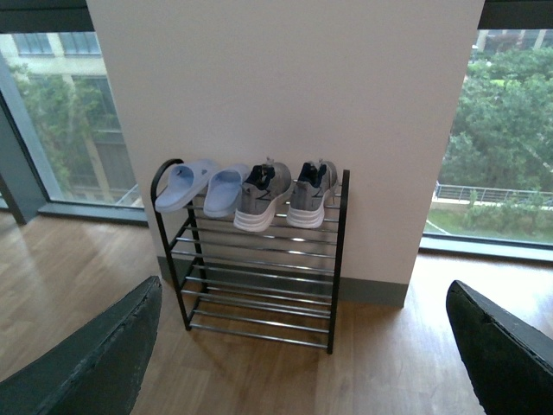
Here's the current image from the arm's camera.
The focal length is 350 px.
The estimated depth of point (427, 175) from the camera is 0.805 meters.
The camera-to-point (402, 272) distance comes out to 0.992 meters.
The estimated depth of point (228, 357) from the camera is 1.001 meters.
